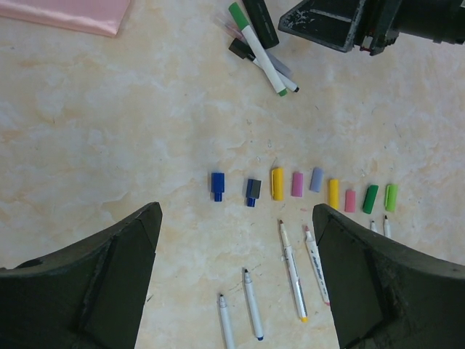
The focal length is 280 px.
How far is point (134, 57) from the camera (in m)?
0.31
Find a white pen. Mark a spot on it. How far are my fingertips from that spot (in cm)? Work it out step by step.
Where the fingertips would meet: at (238, 211), depth ~ 14.9 cm
White pen: at (288, 249), depth ~ 35.4 cm
Forward = object depth - fingertip depth = 35.4 - 14.9 = 20.5 cm
Right of the fingertips ~ 6.4 cm
Down from the fingertips ~ 7.3 cm
Distance = sqrt(forward**2 + right**2 + down**2) = sqrt(20.5**2 + 6.4**2 + 7.3**2) = 22.7 cm
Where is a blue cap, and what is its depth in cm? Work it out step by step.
Pixel: (216, 176)
Opposite edges: (217, 172), (217, 201)
Size in the image = 201 - 172 = 29 px
Real size ~ 3.3 cm
Depth = focal length * real size / size in the image = 280 * 3.3 / 29 = 31.9 cm
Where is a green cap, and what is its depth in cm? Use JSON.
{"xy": [241, 21], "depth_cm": 33.5}
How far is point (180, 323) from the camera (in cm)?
31.1
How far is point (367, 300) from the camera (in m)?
0.09
